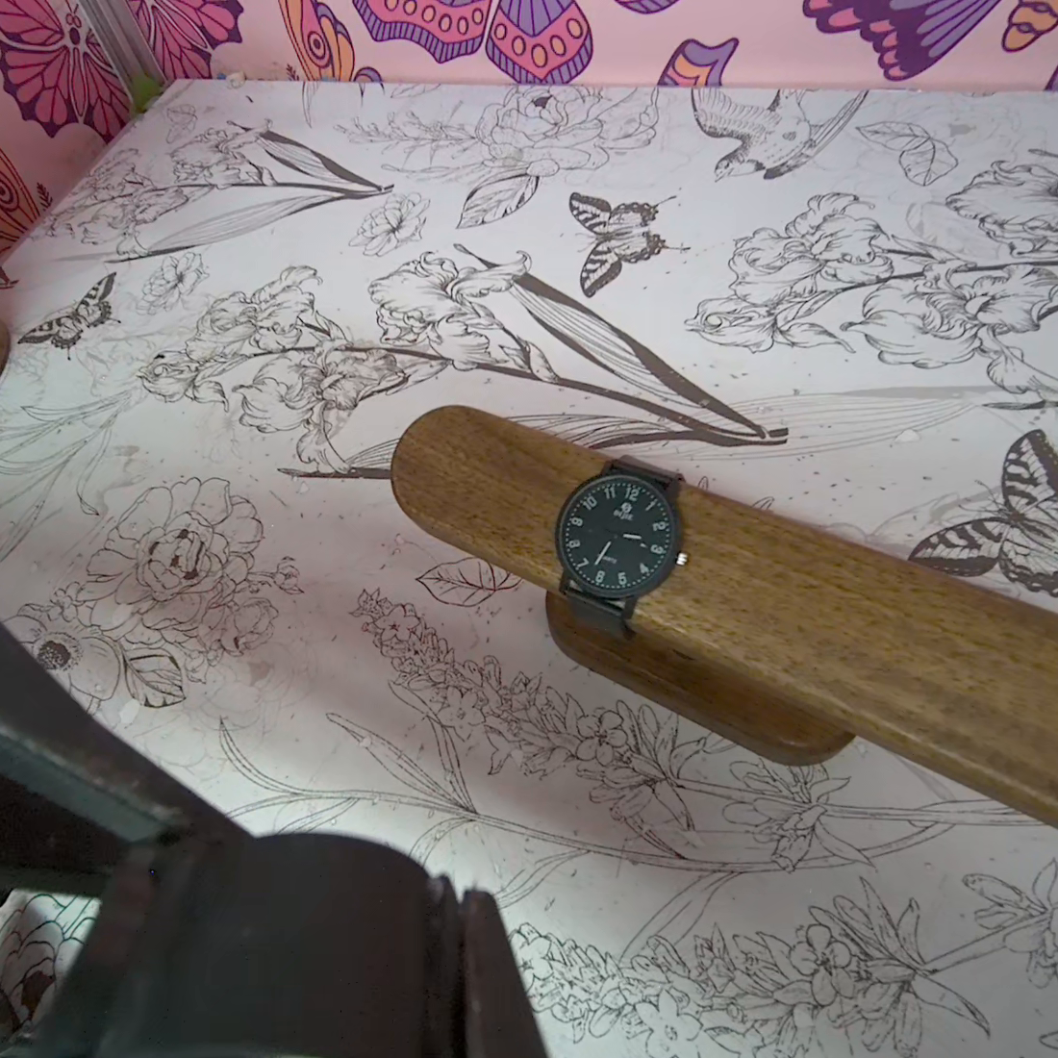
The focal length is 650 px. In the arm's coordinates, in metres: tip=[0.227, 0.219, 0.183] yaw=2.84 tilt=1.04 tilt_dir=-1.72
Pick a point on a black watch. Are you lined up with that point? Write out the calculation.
Black watch: at (619, 518)
Going straight down, the gripper lands at: (443, 936)
Gap right in the image ≈ 0.040 m
Gap up in the image ≈ 0.120 m
Image right, in the arm's axes = (cos(yaw), sin(yaw)) = (cos(2.84), sin(2.84)) = (-0.955, 0.297)
Image up, in the arm's axes = (-sin(yaw), cos(yaw)) = (-0.297, -0.955)
Move = gap right × image right + gap up × image up = 0.040 × (-0.955, 0.297) + 0.120 × (-0.297, -0.955) = (-0.074, -0.103) m
Goal = tip + move = (0.227, 0.219) + (-0.074, -0.103) = (0.153, 0.116) m
Distance to move = √((-0.074)² + (-0.103)²) = 0.127 m
Lined up (within 0.02 m)? 0.127 ≥ 0.02, so no
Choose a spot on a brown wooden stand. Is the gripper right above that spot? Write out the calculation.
Brown wooden stand: at (805, 639)
Going straight down, the gripper lands at: (443, 936)
Gap right in the image ≈ 0.089 m
Gap up in the image ≈ 0.079 m
Image right, in the arm's axes = (cos(yaw), sin(yaw)) = (cos(2.84), sin(2.84)) = (-0.955, 0.297)
Image up, in the arm's axes = (-sin(yaw), cos(yaw)) = (-0.297, -0.955)
Move = gap right × image right + gap up × image up = 0.089 × (-0.955, 0.297) + 0.079 × (-0.297, -0.955) = (-0.108, -0.049) m
Goal = tip + move = (0.227, 0.219) + (-0.108, -0.049) = (0.119, 0.170) m
Distance to move = √((-0.108)² + (-0.049)²) = 0.119 m
Lined up (within 0.02 m)? 0.119 ≥ 0.02, so no
